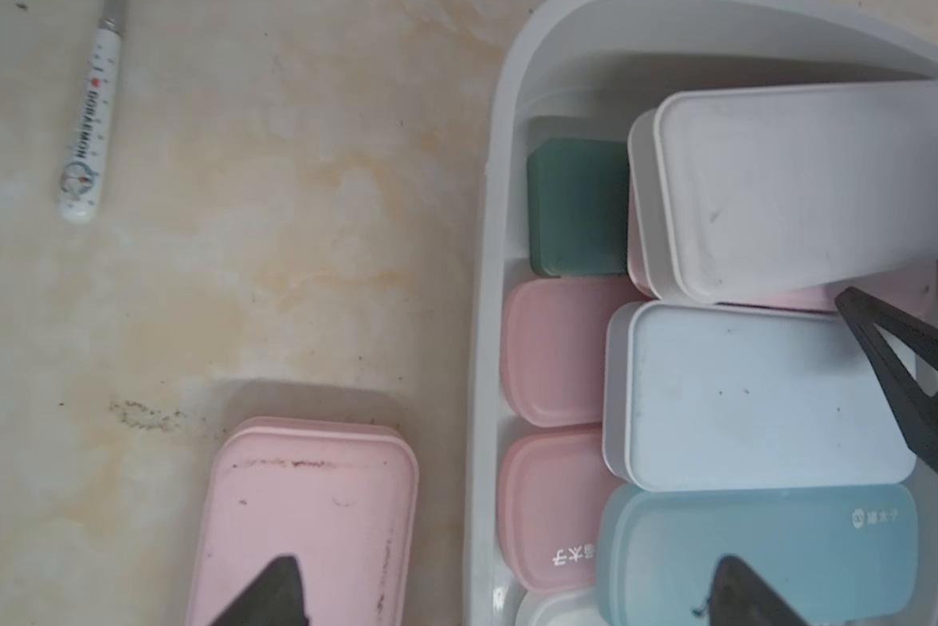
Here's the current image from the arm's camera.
Prompt: Along the gripper's forward direction, how far do the fingertips have left to the storage box at (x=486, y=340)? I need it in centimeters. Answer in JSON.
Response: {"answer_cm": 10.7}

